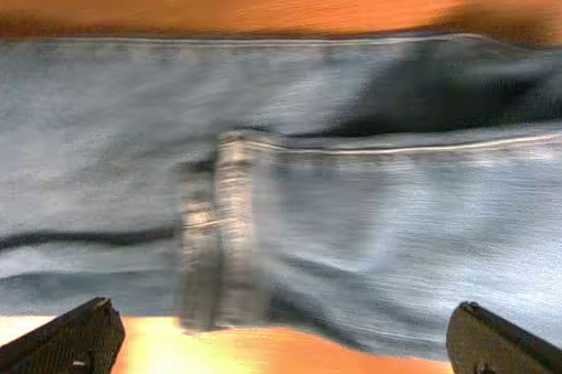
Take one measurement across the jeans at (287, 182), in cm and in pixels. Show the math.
Physical span ~ 18.4 cm
Edges: (287, 40), (287, 324)
Apparent span = 324 - 40 = 284 px
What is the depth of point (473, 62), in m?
0.211
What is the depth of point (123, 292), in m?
0.307
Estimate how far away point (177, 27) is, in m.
0.245
